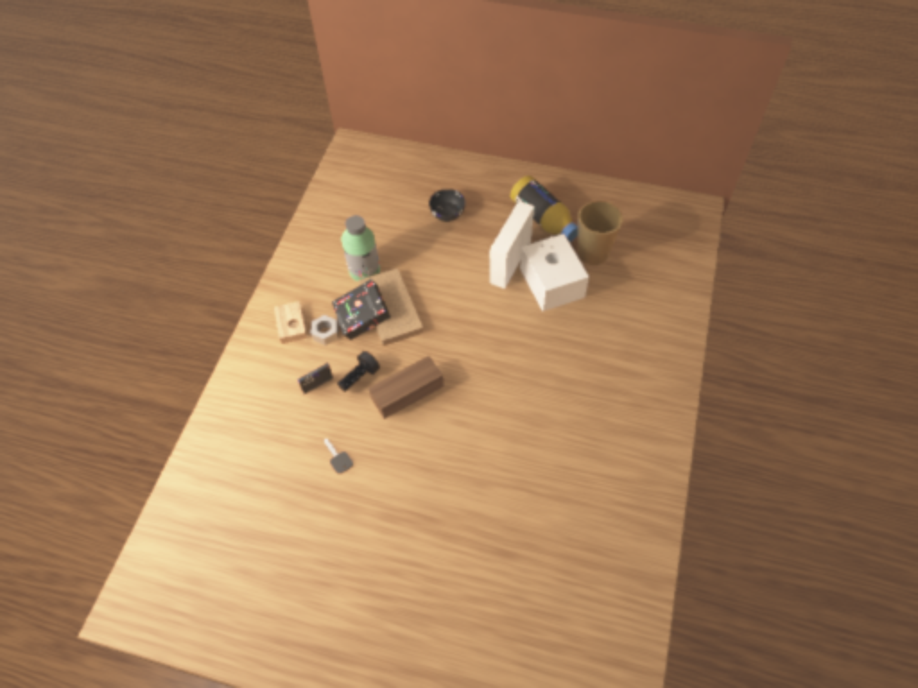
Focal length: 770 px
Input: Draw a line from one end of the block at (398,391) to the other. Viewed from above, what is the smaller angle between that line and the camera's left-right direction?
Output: 32 deg
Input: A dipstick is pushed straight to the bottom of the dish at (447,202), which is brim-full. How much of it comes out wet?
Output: 24 mm
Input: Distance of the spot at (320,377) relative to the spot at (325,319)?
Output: 105 mm
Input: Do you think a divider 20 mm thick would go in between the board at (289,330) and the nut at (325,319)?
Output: no
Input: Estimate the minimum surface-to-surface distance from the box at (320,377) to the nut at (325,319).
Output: 55 mm
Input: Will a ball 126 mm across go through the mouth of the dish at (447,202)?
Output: no
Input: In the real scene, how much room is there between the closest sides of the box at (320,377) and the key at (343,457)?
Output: 83 mm
